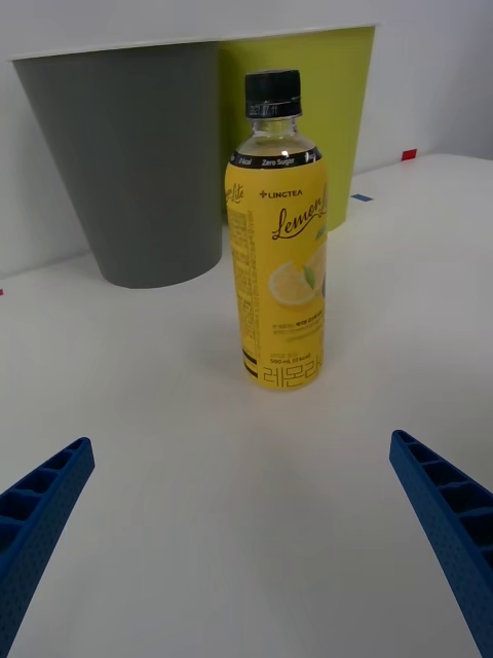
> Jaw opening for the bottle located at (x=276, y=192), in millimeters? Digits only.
59
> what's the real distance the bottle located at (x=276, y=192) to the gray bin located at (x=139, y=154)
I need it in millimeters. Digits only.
208
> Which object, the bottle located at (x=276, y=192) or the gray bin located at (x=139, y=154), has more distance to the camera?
gray bin
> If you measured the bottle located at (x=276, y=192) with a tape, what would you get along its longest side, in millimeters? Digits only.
202
